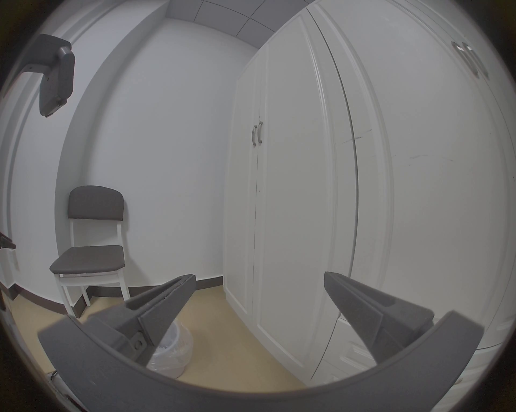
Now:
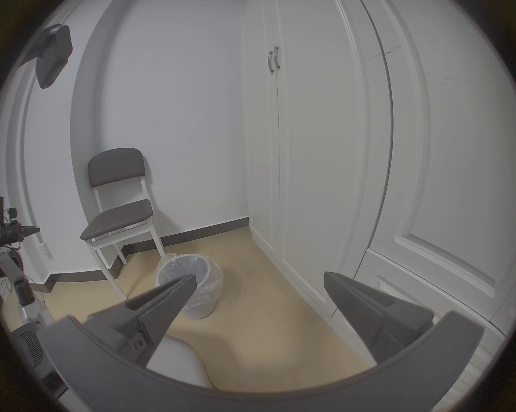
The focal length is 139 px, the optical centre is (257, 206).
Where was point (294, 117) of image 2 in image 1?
[270, 192]
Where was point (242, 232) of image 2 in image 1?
[215, 292]
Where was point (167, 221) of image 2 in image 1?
[137, 272]
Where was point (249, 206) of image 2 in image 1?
[224, 266]
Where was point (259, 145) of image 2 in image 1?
[237, 210]
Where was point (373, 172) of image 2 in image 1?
[339, 250]
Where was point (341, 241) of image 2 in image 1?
[313, 311]
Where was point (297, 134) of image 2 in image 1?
[272, 208]
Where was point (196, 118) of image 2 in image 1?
[182, 173]
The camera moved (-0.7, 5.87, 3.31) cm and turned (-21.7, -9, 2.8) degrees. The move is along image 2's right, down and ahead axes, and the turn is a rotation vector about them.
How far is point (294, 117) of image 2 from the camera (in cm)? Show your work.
Same point in image 1: (270, 192)
Lens distortion: too large to triangulate
Estimated depth ≈ 41.4 cm
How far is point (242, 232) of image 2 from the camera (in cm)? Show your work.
Same point in image 1: (215, 292)
Lens distortion: too large to triangulate
Estimated depth ≈ 122.0 cm
